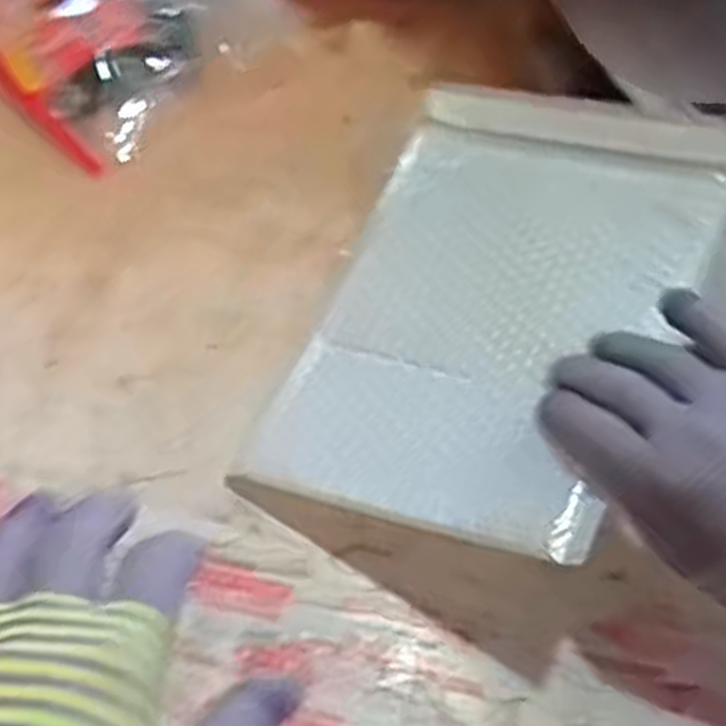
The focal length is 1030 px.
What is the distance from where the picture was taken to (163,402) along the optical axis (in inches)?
22.40

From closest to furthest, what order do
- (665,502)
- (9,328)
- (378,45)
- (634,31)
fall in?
(665,502) → (9,328) → (634,31) → (378,45)

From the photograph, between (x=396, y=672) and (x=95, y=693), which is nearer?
(x=95, y=693)

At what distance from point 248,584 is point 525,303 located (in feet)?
0.671

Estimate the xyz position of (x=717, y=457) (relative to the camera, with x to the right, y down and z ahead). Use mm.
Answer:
(145, 40, 430)

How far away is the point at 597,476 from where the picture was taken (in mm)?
451

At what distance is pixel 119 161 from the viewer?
2.174 ft

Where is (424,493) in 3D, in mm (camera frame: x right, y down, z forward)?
(29, 63, 486)

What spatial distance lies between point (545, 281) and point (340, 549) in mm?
178

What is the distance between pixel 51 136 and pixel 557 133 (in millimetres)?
314

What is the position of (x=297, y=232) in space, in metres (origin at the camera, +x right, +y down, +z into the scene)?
(-0.040, -0.077, 0.642)

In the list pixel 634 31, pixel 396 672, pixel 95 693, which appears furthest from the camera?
pixel 634 31

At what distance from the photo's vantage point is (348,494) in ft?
1.612

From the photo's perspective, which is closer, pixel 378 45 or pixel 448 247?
pixel 448 247

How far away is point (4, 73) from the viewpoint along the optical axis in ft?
2.279

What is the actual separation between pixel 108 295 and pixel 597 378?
0.958 ft

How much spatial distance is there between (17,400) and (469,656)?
277 mm

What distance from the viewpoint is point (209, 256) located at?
62.8 centimetres

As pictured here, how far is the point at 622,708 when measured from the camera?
468 millimetres

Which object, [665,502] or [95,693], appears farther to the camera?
[665,502]

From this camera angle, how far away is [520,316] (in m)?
0.545

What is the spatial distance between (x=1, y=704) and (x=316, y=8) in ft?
2.053

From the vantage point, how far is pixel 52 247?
24.49 inches
